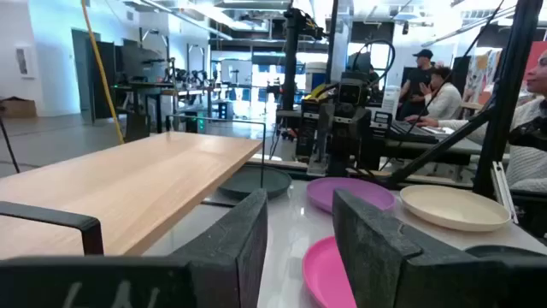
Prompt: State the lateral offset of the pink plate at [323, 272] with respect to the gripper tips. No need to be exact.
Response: right: 6 cm

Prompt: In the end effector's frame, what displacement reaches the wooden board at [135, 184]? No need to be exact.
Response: left: 16 cm, down: 8 cm, forward: 17 cm

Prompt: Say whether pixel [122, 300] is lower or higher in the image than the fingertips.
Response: lower

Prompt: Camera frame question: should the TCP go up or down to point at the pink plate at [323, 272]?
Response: down

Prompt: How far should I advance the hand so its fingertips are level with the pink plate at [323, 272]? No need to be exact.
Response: about 21 cm

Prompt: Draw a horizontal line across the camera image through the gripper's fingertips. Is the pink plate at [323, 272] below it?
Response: yes

